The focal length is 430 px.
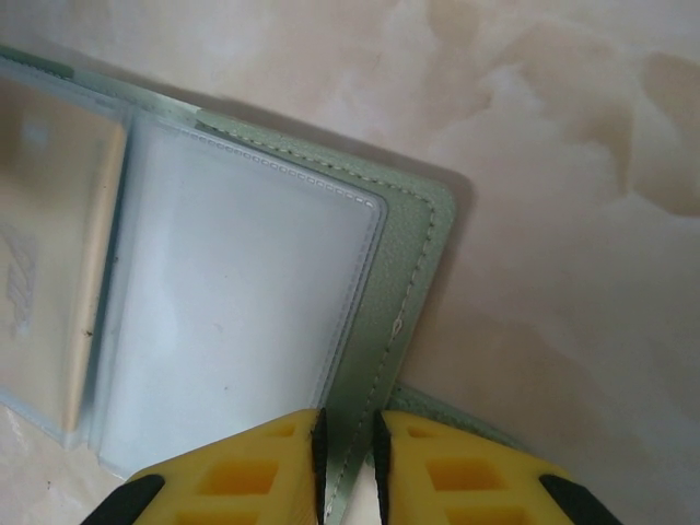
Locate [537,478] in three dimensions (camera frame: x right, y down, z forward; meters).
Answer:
(0.027, 0.031, 0.062)

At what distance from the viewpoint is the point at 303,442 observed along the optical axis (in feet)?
0.243

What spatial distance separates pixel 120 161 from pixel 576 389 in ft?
0.352

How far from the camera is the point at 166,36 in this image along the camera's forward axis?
3.82 inches

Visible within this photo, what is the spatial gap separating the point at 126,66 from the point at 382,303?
0.276 feet

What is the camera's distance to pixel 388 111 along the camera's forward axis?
82mm

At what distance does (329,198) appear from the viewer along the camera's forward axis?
0.287 ft

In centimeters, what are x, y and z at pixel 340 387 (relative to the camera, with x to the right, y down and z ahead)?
(-0.2, 2.6, 9.3)

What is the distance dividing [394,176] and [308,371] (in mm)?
46

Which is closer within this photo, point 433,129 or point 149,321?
point 433,129

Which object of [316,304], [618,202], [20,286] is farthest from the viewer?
[20,286]

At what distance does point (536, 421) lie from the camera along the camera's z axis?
82mm

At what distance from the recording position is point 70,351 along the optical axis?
0.112m

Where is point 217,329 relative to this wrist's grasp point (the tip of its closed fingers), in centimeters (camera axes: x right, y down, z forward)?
(-3.2, -2.1, 0.8)

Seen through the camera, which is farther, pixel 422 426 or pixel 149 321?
pixel 149 321

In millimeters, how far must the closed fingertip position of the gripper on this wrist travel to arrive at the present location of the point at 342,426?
3

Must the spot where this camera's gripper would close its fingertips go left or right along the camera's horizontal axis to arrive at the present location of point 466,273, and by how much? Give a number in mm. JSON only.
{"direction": "right", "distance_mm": 21}

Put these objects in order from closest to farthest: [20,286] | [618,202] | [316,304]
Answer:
[618,202] < [316,304] < [20,286]

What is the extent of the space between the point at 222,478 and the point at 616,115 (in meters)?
0.087

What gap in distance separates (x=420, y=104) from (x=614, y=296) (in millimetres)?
48

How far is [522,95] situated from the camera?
0.073 metres

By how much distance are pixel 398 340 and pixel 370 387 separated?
1.2 cm

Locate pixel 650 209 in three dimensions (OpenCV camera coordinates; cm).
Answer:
(4.9, -0.9, 6.9)

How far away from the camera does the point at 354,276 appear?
8.8 cm

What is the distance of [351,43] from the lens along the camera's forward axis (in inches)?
3.22

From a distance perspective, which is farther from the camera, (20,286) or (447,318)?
(20,286)

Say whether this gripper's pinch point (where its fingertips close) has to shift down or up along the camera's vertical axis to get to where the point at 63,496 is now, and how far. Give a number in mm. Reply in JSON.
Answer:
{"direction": "down", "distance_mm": 43}
